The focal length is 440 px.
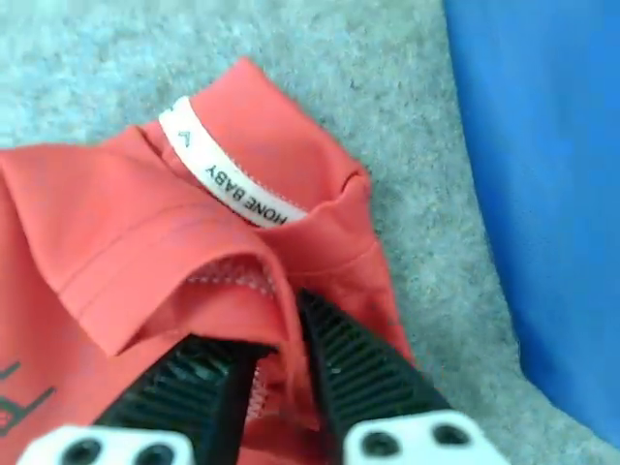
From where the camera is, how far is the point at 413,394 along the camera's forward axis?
86 millimetres

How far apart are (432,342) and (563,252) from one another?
5.2 centimetres

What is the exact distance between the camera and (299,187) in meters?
0.118

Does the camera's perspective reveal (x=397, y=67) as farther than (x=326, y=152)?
Yes

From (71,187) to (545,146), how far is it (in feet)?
0.422

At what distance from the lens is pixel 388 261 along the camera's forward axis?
150mm

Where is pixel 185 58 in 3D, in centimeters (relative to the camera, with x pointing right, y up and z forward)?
(-3.5, 5.3, 13.9)

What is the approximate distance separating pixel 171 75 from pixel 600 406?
15.9cm

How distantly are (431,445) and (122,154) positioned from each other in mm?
101

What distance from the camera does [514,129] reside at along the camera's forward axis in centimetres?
13.1

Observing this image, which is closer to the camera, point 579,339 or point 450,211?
point 579,339

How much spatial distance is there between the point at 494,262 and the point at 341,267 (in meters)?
0.064

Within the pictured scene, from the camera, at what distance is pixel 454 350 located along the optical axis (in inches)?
6.12

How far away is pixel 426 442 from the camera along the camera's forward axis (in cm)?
7.2

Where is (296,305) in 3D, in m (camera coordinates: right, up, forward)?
(0.000, -0.021, 0.118)

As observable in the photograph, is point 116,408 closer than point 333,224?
Yes

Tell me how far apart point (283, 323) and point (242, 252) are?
0.022 meters

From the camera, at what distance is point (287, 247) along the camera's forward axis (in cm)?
12.0

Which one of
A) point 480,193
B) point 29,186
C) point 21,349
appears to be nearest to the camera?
point 29,186

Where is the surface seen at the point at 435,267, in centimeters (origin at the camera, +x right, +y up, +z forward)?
(4.7, -1.4, 15.2)

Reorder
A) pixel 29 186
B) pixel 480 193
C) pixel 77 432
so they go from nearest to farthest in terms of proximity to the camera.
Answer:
pixel 77 432, pixel 29 186, pixel 480 193

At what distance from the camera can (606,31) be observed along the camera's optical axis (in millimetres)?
129

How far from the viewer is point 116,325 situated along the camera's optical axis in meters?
0.091
